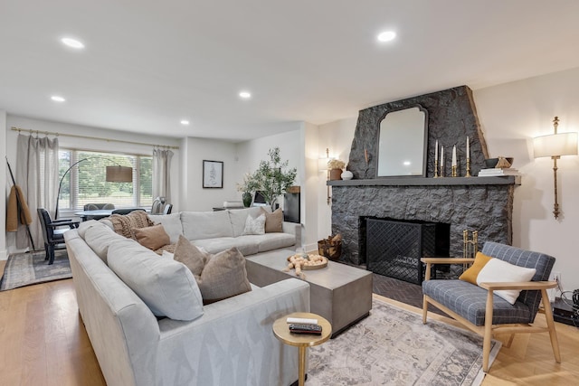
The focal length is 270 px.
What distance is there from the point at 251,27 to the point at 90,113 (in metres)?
3.84

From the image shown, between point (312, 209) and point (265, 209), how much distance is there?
0.95m

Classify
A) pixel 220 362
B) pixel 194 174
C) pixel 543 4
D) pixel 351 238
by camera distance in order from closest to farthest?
pixel 220 362 → pixel 543 4 → pixel 351 238 → pixel 194 174

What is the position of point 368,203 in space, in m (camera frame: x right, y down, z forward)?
(1.26, 0.17, 4.28)

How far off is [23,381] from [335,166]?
4280mm

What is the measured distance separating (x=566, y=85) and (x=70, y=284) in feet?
20.7

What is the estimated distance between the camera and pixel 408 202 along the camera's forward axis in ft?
12.6

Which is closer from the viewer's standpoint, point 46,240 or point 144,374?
point 144,374

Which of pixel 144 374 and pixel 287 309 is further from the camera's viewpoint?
pixel 287 309

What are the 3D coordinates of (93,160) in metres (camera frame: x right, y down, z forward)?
(-4.12, -0.69, 5.68)

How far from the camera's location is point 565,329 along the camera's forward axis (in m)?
2.46

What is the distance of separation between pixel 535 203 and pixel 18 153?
785cm

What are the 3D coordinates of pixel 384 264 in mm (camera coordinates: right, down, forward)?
(1388, 1040, 3926)

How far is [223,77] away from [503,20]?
2.63 metres

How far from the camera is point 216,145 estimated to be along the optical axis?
7.03 m

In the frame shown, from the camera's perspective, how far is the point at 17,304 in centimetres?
287

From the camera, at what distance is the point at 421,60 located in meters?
2.69

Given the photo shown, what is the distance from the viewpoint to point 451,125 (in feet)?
11.6

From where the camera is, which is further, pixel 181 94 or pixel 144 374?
pixel 181 94

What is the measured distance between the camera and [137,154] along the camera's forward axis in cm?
620

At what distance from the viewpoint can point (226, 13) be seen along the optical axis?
6.52ft

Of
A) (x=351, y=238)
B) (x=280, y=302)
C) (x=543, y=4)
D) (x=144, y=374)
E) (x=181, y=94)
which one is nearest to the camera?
(x=144, y=374)

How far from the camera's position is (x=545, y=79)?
9.91ft
